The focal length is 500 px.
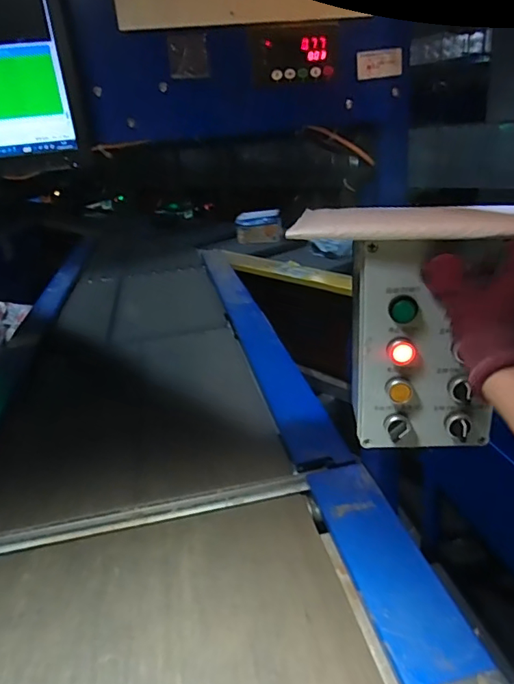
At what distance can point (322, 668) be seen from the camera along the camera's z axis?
59.4 cm

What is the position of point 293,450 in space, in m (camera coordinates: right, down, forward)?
(0.074, 0.218, 1.006)

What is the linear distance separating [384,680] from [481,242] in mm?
501

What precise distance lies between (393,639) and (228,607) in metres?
0.218

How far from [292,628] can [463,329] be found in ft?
1.525

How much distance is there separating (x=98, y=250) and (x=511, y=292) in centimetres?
268.4

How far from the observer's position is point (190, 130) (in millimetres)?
619

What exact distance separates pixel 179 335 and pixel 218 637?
3.549ft

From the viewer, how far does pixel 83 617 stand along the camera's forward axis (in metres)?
0.688

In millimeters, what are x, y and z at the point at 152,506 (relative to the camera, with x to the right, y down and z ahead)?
(-184, 292, 890)

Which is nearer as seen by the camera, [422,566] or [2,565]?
[422,566]

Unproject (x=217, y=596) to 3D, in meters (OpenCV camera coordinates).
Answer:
(-0.054, 0.356, 0.700)

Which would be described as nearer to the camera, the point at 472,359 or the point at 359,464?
the point at 472,359

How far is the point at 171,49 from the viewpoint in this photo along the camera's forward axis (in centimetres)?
56.3

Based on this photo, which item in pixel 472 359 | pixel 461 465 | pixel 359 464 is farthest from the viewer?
pixel 461 465

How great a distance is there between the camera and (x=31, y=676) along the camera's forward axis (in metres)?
0.617

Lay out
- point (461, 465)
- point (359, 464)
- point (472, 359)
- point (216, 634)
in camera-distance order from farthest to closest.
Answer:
point (461, 465), point (359, 464), point (216, 634), point (472, 359)

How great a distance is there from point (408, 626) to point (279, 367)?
77.0 centimetres

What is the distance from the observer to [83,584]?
74.0 centimetres

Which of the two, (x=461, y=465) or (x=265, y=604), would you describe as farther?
(x=461, y=465)

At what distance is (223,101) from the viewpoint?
59.9cm

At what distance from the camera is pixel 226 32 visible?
0.566 m

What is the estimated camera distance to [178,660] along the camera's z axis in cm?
62.2
